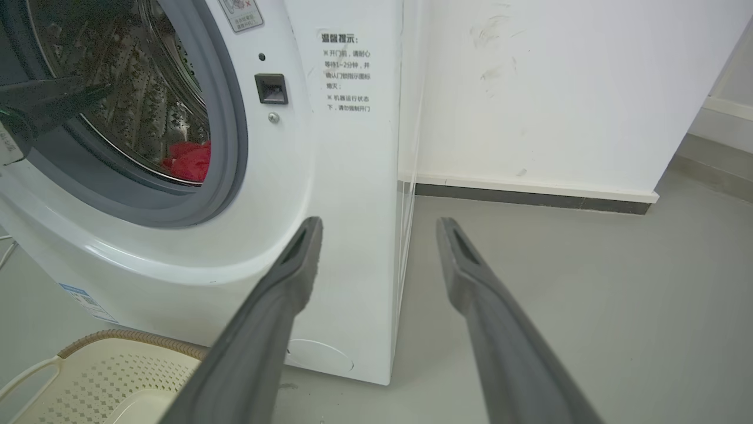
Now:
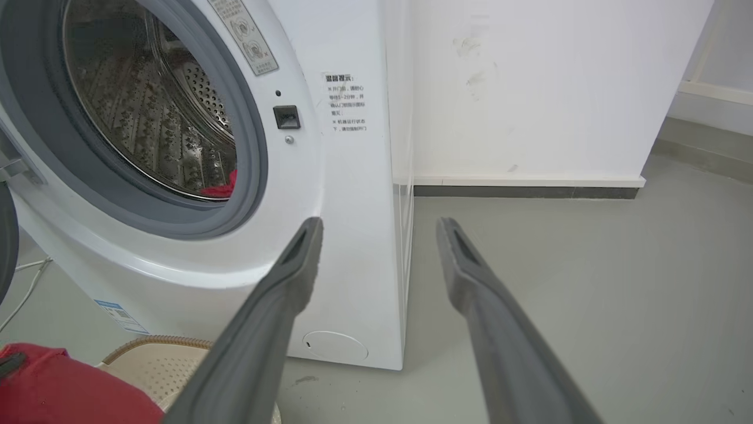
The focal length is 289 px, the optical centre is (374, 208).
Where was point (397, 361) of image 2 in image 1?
[384, 375]
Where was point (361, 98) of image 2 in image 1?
[366, 67]
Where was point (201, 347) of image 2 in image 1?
[164, 346]
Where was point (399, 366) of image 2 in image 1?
[386, 381]
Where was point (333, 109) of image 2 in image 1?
[329, 81]
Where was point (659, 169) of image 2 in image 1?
[672, 186]
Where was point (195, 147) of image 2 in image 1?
[182, 124]
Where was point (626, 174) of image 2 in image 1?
[639, 188]
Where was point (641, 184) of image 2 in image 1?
[654, 199]
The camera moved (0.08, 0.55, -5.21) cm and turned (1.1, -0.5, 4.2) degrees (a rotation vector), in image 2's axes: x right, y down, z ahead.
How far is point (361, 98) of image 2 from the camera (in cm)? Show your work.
Match in image 1: (366, 67)
Lens distortion: small
Corrected for the turn = (366, 67) rotated by (-1.1, 0.5, -4.2) degrees = (359, 75)
Shift in y = 75 - 98 = -23 px
Pixels from centre = 75 - 208 = -133 px
Depth = (focal length * move down - pixels from centre * move ahead) / shift = (289 * 0.55 - (-133) * (-5.21)) / (-23) = (158.95 - 692.93) / (-23) = -533.98 / (-23) = 23.2 cm
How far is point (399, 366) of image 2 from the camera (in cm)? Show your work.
Match in image 1: (386, 381)
Lens distortion: small
Corrected for the turn = (386, 381) rotated by (-1.1, 0.5, -4.2) degrees = (402, 387)
Shift in y = 387 - 366 = 21 px
Pixels from centre = 387 - 208 = 179 px
Depth = (focal length * move down - pixels from centre * move ahead) / shift = (289 * 0.55 - 179 * (-5.21)) / 21 = (158.95 - (-932.59)) / 21 = 1091.54 / 21 = 52.0 cm
